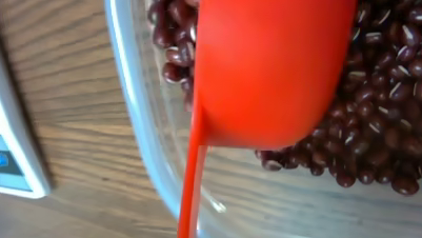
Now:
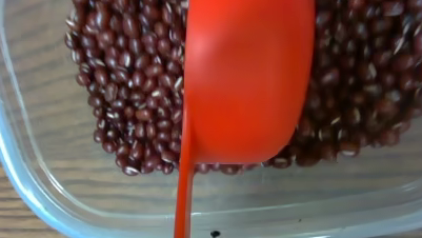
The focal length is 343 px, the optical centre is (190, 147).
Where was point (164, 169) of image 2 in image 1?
[314, 169]
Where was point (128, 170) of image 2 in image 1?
[269, 163]
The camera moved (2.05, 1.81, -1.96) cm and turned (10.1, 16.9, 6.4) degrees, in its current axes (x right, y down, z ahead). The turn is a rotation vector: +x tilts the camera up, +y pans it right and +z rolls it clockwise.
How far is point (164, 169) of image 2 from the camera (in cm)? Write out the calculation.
In image 1: (314, 169)
Lens distortion: small
With the camera's turn undone = (314, 169) rotated by (-10.1, -16.9, -6.4) degrees = (214, 220)
Shift in y = 220 − 169 = 51 px
Pixels from centre = 220 − 147 = 73 px
Depth = (focal length × move down − pixels from centre × move ahead) ÷ shift = (343 × 1.81 − 73 × (-1.96)) ÷ 51 = (620.83 − (-143.08)) ÷ 51 = 763.91 ÷ 51 = 15.0 cm
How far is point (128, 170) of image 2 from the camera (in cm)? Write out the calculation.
In image 1: (269, 163)
Lens distortion: small
With the camera's turn undone = (269, 163) rotated by (-10.1, -16.9, -6.4) degrees = (172, 221)
Shift in y = 221 − 170 = 51 px
Pixels from centre = 221 − 147 = 74 px
Depth = (focal length × move down − pixels from centre × move ahead) ÷ shift = (343 × 1.81 − 74 × (-1.96)) ÷ 51 = (620.83 − (-145.04)) ÷ 51 = 765.87 ÷ 51 = 15.0 cm
